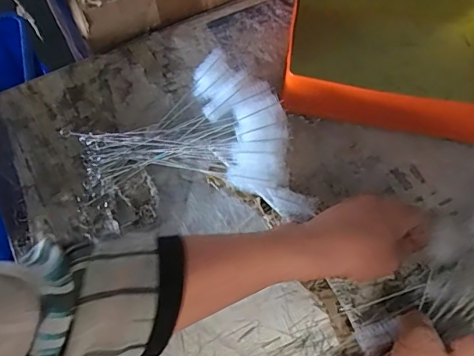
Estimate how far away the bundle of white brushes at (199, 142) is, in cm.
46.3
